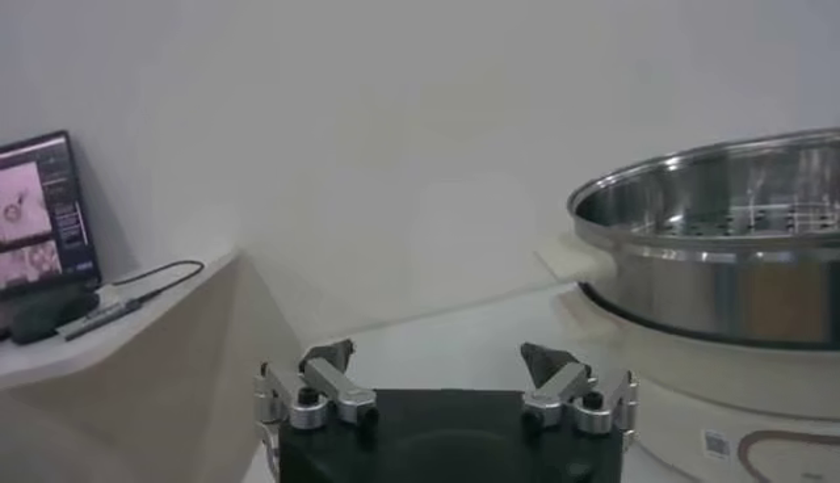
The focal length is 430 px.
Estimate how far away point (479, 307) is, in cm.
73.2
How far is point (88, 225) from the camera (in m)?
0.710
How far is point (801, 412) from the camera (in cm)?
28.2
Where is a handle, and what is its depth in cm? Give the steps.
Location: (575, 261)
Edge pixels: (541, 259), (610, 255)
Span in the image = √((610 − 541)² + (259 − 255)²) = 69 px
Real span ≈ 5.6 cm
Distance from the camera = focal length × real span ÷ span in the image = 430 × 5.6 ÷ 69 = 34.9 cm
